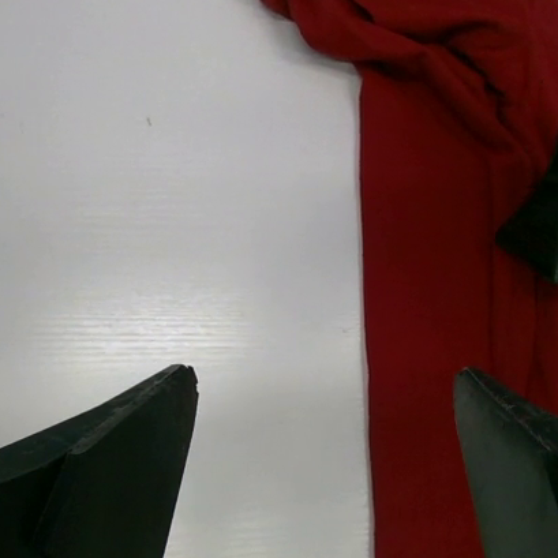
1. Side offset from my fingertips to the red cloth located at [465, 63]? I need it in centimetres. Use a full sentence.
In the left-right direction, the red cloth located at [465, 63] is displaced from the claw by 9.7cm right.
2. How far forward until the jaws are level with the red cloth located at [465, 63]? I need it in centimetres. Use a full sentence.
The remaining forward travel before the fingers are even with the red cloth located at [465, 63] is 31.7cm.
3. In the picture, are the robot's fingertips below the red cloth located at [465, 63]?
Yes.
